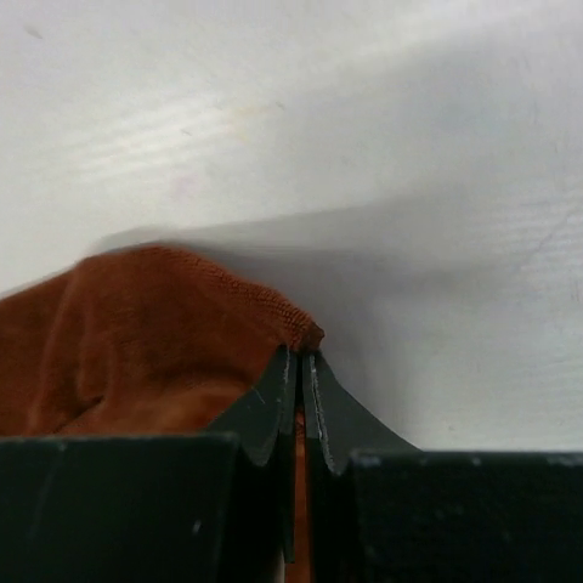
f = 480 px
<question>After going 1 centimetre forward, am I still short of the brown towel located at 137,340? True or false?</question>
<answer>True</answer>
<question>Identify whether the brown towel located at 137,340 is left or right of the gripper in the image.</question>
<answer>left</answer>
